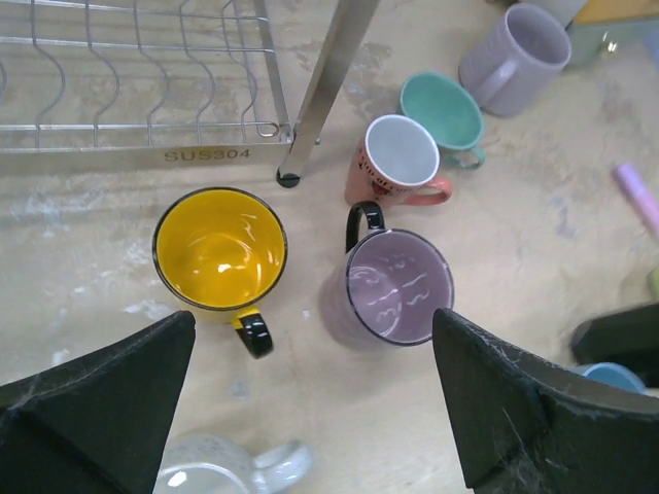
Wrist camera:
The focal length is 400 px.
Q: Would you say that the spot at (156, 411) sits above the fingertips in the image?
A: No.
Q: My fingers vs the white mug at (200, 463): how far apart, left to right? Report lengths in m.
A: Left: 0.069 m.
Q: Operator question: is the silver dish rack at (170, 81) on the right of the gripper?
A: No.
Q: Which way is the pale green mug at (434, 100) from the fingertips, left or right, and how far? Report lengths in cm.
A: Right: 12.0 cm.
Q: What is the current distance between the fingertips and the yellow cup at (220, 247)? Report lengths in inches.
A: Approx. 7.6 in.
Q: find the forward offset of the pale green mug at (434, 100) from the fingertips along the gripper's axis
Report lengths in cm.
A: Approx. 33.5 cm.
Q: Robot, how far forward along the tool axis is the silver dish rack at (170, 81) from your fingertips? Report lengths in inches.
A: Approx. 12.1 in.
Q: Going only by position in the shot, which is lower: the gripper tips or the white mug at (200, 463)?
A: The white mug at (200, 463).
